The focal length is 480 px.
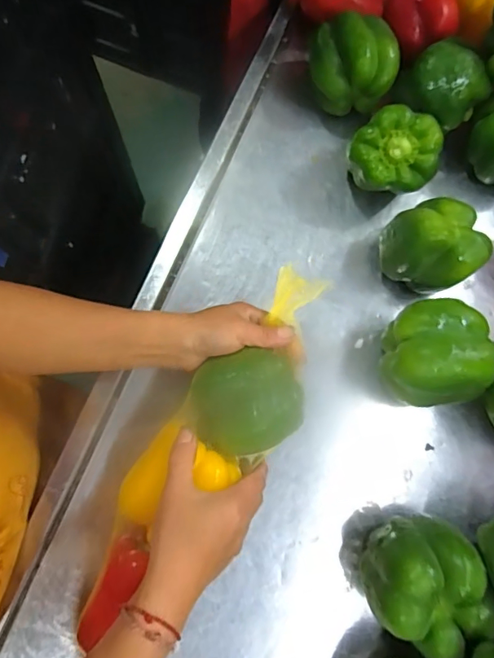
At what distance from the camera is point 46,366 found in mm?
404

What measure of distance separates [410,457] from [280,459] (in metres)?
0.14

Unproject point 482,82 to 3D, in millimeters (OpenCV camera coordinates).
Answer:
(251, -266, 487)

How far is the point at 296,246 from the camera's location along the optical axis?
543 millimetres

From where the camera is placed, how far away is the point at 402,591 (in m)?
0.42

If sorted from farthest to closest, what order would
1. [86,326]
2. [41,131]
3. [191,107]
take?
[191,107], [41,131], [86,326]

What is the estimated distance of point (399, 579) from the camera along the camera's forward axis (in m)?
0.42

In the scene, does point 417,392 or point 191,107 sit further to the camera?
point 191,107

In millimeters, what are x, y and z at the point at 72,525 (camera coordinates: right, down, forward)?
(-166, 181, 475)

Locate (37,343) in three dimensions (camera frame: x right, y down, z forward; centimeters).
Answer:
(-17.1, 0.8, 38.8)

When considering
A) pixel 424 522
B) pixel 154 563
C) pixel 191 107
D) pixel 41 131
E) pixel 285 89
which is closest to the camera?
pixel 154 563

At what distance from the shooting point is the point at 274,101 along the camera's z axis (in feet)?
1.88

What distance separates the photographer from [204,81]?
1341mm

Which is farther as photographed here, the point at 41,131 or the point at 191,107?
the point at 191,107

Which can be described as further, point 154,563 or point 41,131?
point 41,131

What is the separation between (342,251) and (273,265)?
8.3 centimetres

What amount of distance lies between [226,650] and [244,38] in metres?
0.75

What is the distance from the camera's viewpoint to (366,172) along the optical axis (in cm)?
49.7

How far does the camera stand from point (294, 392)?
0.44m

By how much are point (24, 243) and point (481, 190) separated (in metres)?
0.61

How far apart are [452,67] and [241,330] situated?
359mm

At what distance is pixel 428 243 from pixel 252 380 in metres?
0.21

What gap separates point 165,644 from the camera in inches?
13.49
